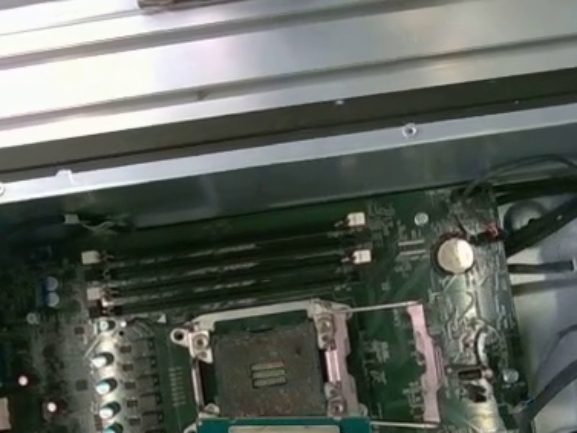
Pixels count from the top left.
Q1. Estimate the distance between the camera and the spot at (251, 126). (Unit: mm) Just the number.
A1. 203

Q2. Please verify whether the lens is less than 500 millimeters from the spot at (81, 13). True or false?
A2. True.

Q3. The spot at (205, 345) vs the spot at (207, 26): is the first one farther from the camera? True or false?
A3. False.

